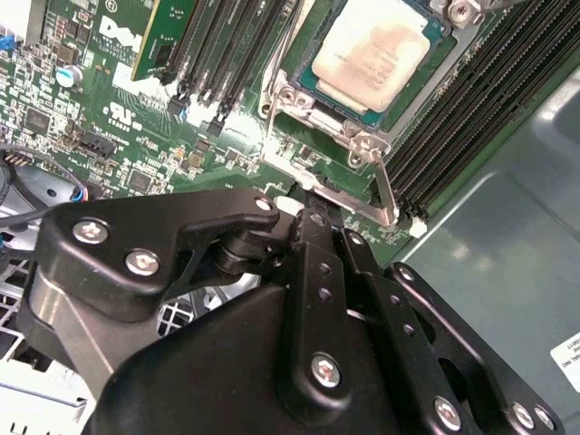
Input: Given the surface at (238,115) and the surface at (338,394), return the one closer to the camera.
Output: the surface at (338,394)
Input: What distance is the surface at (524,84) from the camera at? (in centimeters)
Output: 17.4 cm
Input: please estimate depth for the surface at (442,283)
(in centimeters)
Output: 19.3 cm
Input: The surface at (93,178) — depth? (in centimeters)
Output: 20.7 cm
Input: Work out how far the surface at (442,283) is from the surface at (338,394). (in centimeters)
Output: 15.3 cm
